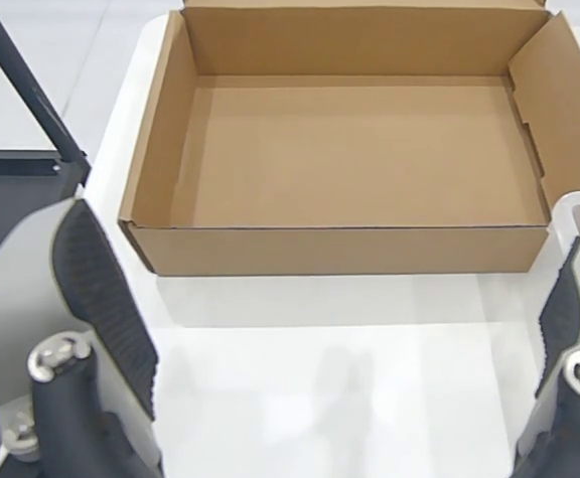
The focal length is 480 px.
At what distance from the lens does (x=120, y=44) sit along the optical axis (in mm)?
1263

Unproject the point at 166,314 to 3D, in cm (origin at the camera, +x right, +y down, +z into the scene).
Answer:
(-8.0, 4.9, 31.7)

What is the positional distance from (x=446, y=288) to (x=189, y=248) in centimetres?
17.1

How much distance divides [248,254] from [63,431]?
0.226m

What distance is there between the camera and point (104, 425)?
8.0 cm

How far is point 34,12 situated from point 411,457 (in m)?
1.521

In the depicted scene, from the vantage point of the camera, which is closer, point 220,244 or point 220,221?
point 220,244

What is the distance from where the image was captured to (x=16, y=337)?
0.086 meters

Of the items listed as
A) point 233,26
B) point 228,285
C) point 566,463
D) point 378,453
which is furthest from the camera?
point 233,26

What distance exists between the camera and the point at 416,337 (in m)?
0.309

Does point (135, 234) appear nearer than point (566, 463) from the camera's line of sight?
No

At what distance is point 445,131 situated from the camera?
1.319 feet

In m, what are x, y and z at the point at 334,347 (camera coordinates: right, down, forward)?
(0.029, 0.068, 0.307)

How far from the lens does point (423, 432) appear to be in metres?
0.282

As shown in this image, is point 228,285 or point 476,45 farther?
point 476,45

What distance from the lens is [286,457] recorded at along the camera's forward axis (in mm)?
278

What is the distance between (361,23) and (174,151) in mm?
187

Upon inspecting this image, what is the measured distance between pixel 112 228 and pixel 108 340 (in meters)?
0.280

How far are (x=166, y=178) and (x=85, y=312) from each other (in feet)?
0.885

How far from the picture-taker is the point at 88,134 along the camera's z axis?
3.668 ft

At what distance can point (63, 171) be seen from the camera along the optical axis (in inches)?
22.47

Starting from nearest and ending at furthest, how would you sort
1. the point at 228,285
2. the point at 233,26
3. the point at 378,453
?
the point at 378,453, the point at 228,285, the point at 233,26

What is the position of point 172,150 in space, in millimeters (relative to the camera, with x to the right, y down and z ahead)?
(-87, -66, 359)
